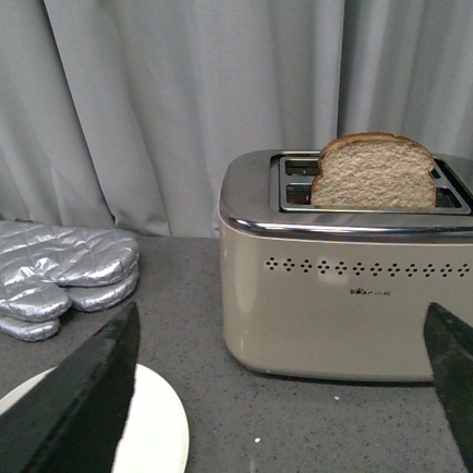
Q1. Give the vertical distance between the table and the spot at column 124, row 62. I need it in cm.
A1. 24.0cm.

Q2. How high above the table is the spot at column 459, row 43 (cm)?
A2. 25.4cm.

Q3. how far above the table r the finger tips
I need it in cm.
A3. 28.1cm.

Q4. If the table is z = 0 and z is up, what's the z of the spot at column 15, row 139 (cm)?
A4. 14.4cm.

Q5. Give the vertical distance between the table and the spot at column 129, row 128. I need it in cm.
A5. 16.1cm.

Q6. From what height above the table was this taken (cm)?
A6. 35.3cm.

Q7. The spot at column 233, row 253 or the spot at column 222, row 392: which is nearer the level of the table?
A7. The spot at column 222, row 392.

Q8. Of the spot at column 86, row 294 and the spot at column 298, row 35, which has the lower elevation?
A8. The spot at column 86, row 294.

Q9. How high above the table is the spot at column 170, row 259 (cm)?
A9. 0.0cm.

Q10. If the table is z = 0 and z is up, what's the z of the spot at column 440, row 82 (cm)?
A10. 20.8cm.

